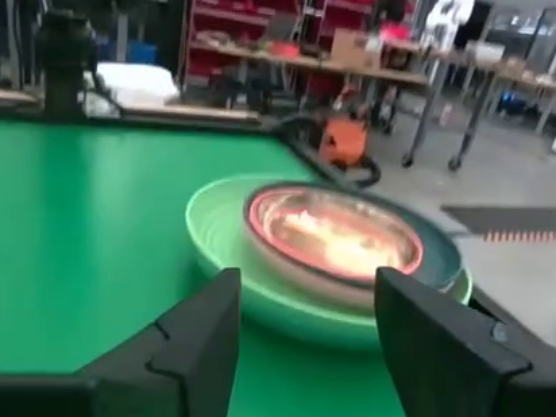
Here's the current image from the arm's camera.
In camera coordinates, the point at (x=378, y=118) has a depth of 463.0 cm.
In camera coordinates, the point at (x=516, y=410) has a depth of 5.6 cm.
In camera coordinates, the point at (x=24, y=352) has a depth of 26.5 cm.
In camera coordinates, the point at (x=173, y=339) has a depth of 6.7 cm.
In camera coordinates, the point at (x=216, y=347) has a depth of 7.6 cm.
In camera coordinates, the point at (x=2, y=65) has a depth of 235.4 cm.
